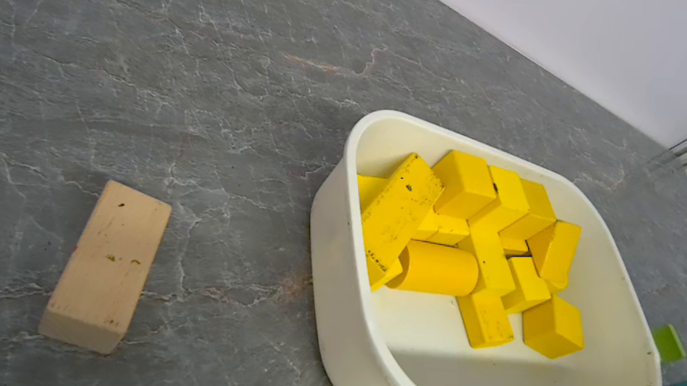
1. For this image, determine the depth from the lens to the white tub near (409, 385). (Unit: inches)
8.3
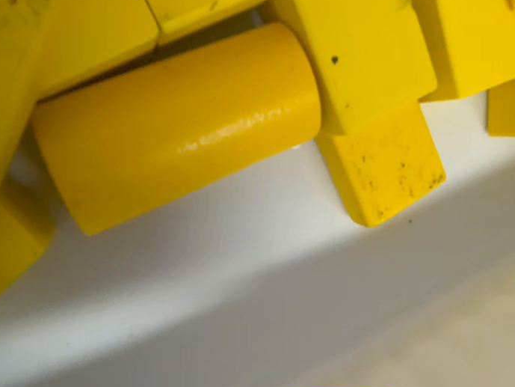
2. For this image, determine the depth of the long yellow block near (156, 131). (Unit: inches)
4.3
